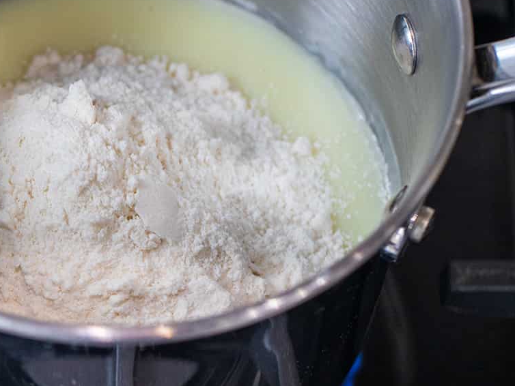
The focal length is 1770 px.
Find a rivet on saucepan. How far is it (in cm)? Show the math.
Pixel: (404, 43)
Edges: (401, 14), (408, 74)
Apparent span = sqrt((408 - 401)^2 + (74 - 14)^2) = 60 px
Actual span ≈ 1.6 cm
Distance = focal length * actual span / apparent span = 1770 * 1.6 / 60 = 47.2 cm
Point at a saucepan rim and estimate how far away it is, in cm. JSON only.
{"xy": [95, 331], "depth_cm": 35.6}
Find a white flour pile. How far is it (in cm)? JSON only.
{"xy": [106, 195], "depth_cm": 43.3}
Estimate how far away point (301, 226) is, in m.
0.45
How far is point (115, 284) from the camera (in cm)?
42.2
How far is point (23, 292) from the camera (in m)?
0.43
